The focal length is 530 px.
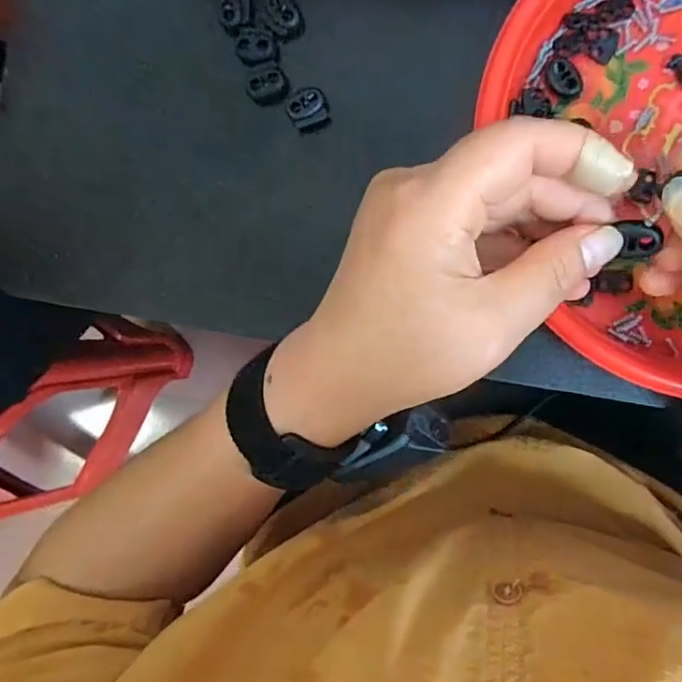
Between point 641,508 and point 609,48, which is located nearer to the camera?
point 609,48

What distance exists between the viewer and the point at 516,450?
0.314 meters

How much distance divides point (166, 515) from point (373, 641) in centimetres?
11.6

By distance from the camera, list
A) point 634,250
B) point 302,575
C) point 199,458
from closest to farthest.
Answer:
point 634,250 → point 302,575 → point 199,458

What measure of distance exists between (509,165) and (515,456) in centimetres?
20.6

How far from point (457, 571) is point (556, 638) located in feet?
0.160

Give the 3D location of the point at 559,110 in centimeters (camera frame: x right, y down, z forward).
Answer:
(11.4, -11.7, 25.6)

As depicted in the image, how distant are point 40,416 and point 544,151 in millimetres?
1139

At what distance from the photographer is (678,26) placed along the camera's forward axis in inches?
9.49

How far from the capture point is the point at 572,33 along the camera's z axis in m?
0.252

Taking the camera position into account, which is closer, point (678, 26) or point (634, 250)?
point (634, 250)

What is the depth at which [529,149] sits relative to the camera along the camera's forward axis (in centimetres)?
15.7

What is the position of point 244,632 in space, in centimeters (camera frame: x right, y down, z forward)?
(-3.5, 11.6, 21.8)

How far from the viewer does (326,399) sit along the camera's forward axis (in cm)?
20.2

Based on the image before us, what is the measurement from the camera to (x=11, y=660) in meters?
0.235

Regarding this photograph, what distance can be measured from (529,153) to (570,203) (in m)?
0.037

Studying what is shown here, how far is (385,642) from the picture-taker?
199mm

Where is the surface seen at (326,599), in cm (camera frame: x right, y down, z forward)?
(-0.3, 11.2, 23.3)

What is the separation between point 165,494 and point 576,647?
0.622 ft

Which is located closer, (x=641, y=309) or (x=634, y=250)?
(x=634, y=250)

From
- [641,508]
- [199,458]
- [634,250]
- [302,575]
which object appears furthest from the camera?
[641,508]

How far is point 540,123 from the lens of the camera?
157mm

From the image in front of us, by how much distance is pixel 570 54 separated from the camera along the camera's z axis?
0.824 ft
